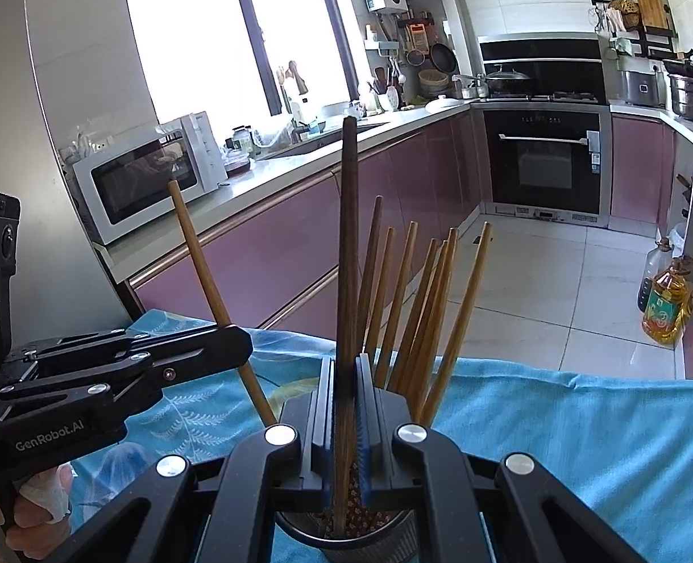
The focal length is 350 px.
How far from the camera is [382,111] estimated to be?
6.965ft

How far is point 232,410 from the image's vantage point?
0.351 meters

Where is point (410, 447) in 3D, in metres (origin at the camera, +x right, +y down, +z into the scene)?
(0.015, 0.039, 0.074)

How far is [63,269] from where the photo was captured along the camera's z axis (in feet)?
1.555

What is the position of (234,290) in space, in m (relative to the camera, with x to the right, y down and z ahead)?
(-0.298, 0.024, 0.898)

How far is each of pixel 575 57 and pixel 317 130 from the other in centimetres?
184.4

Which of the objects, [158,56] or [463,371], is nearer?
[463,371]

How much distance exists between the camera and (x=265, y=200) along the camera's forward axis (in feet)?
3.082

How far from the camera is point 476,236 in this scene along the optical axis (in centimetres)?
207.4

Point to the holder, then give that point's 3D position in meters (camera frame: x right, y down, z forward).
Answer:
[366,542], at (0.010, 0.124, 0.132)

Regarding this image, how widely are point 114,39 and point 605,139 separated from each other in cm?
246.5

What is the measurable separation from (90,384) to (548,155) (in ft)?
7.617

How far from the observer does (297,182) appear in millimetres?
1019

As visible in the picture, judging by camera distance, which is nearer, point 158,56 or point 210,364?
point 210,364

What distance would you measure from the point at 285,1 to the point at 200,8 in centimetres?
62.7

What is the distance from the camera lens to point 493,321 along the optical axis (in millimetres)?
1417

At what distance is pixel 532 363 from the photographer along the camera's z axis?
116.7 centimetres

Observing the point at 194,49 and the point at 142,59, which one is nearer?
the point at 142,59

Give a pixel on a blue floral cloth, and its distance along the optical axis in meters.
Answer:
(593, 456), 0.204 meters

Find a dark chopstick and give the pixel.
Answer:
(347, 242)
